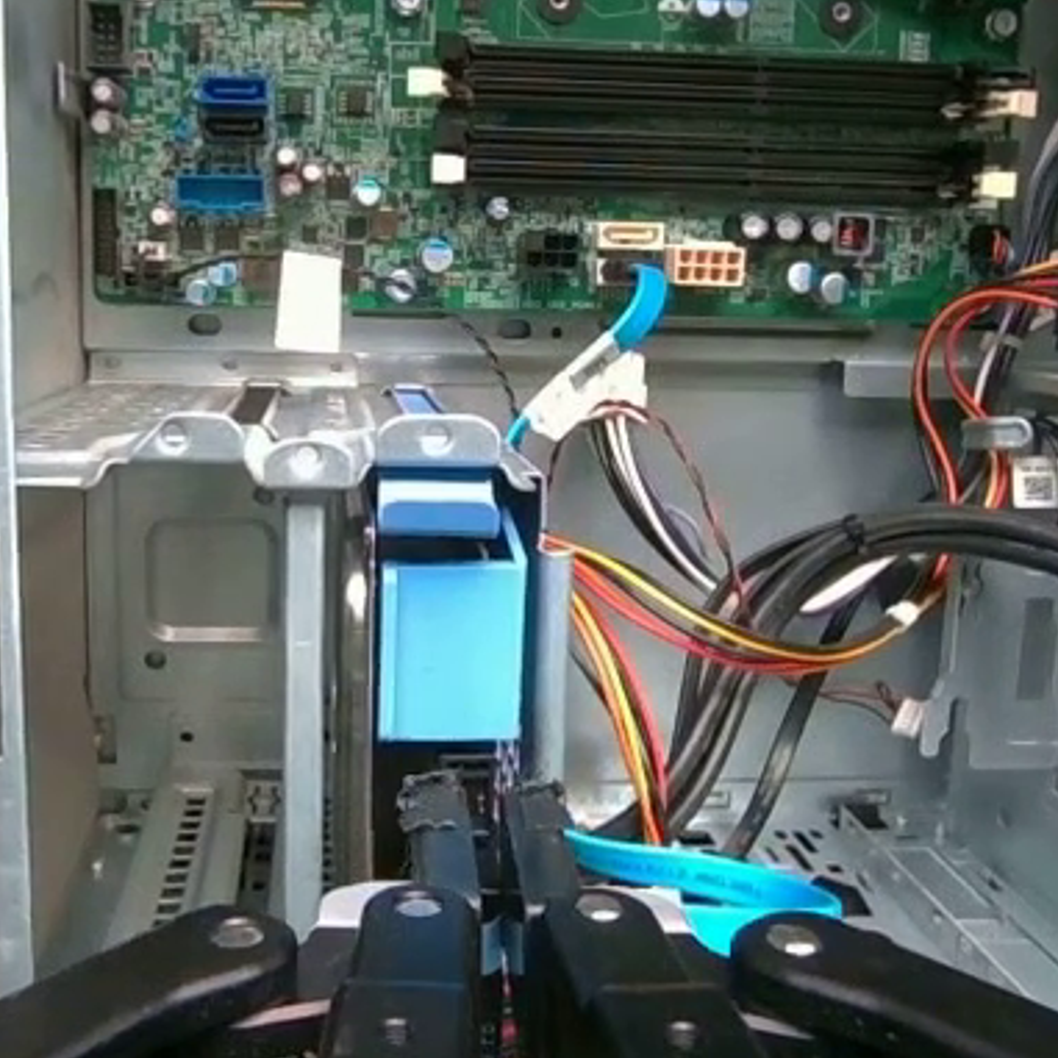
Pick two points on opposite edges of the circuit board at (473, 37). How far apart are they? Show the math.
Physical size ≈ 24.5 cm
Edges: (90, 37), (1017, 37)
Size in pixels = 1017 - 90 = 927 px
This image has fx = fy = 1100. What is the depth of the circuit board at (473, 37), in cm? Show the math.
Depth = focal length · physical size / size in pixels = 1100 · 24.5 / 927 = 29.1 cm
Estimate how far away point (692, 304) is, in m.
0.300
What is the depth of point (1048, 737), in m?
0.275
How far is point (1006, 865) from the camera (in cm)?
29.9
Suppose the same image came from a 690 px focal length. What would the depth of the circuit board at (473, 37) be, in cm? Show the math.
Depth = focal length · physical size / size in pixels = 690 · 24.5 / 927 = 18.2 cm
